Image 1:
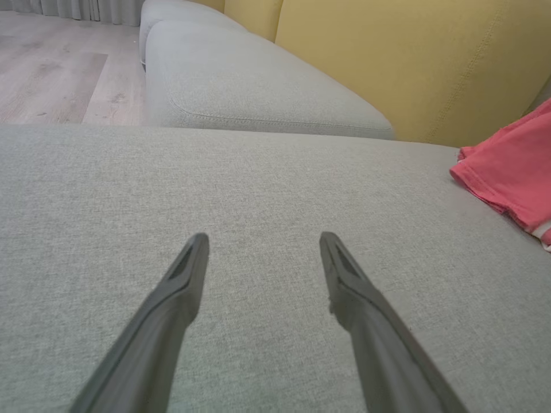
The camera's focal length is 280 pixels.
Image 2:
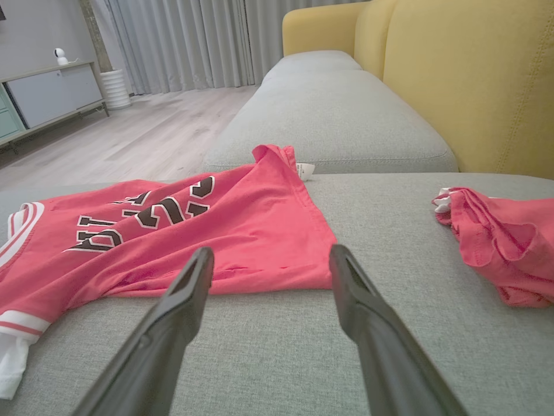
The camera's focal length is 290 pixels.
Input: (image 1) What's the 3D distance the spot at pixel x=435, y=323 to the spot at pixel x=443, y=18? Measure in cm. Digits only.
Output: 73.7
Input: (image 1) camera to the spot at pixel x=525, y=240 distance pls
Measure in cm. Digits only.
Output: 29.3
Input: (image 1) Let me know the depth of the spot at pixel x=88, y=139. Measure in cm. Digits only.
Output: 27.2
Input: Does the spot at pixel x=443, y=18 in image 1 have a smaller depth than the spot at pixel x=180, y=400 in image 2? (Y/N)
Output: N
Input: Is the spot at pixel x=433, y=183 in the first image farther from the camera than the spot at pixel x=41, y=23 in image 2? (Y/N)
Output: N
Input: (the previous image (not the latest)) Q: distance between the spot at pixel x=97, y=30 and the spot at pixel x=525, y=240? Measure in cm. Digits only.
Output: 322.1
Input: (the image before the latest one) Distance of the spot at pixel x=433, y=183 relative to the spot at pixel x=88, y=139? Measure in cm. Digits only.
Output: 38.6
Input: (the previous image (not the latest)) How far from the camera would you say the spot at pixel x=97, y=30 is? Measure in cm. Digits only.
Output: 240.5
